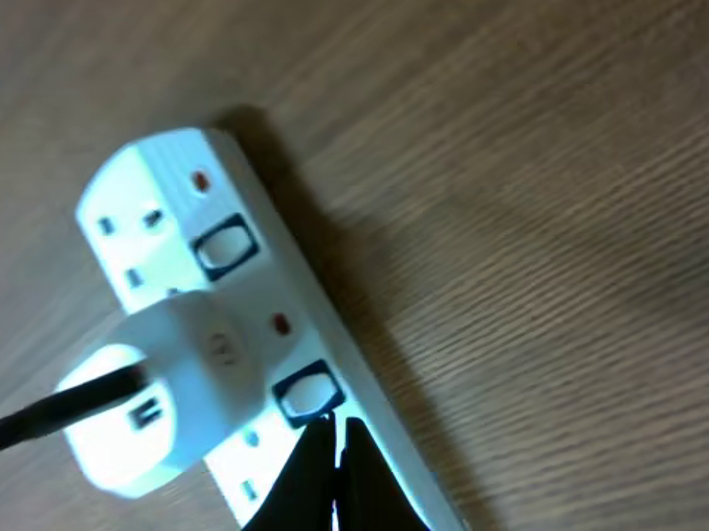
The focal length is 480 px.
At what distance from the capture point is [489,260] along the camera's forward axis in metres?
0.14

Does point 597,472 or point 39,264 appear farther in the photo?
point 39,264

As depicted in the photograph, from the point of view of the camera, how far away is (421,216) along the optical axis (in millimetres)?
148

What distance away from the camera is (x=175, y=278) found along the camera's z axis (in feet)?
0.53

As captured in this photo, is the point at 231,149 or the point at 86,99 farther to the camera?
the point at 86,99

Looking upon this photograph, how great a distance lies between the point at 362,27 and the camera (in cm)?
14.6

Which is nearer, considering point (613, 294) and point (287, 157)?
point (613, 294)

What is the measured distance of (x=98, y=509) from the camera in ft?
0.80

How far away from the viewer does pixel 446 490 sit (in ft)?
0.52

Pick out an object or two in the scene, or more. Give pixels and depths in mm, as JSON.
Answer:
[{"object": "rocker switch", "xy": [303, 391], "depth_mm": 149}]

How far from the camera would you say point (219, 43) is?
16.8 cm

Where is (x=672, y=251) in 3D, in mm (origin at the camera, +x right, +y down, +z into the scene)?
(80, -4, 122)

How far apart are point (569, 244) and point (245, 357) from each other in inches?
3.76

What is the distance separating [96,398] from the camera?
11.7 centimetres

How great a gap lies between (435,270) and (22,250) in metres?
0.21

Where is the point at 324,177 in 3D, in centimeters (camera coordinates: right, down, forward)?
(-1.0, -2.9, 16.0)

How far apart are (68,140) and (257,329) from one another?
0.453ft

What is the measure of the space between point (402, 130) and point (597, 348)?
0.273ft
